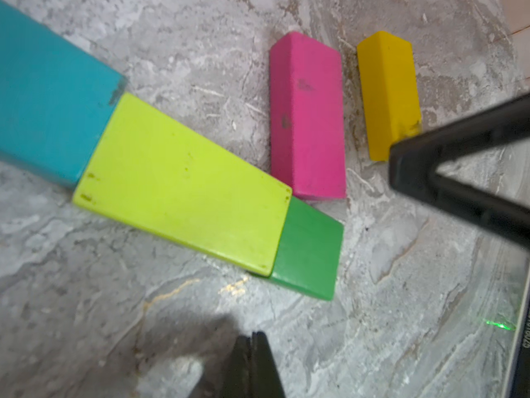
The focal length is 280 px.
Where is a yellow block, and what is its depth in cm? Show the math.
Location: (163, 181)
Endpoints: (96, 146), (283, 221)
Size in pixels = √((283 - 96)² + (221 - 146)²) = 201 px
Physical size ≈ 5.8 cm
Distance = focal length · physical size / size in pixels = 280 · 5.8 / 201 = 8.1 cm
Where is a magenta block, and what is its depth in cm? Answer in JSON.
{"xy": [306, 107], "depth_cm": 10.6}
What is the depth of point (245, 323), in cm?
9.9
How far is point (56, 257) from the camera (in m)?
0.072
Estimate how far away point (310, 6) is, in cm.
13.4
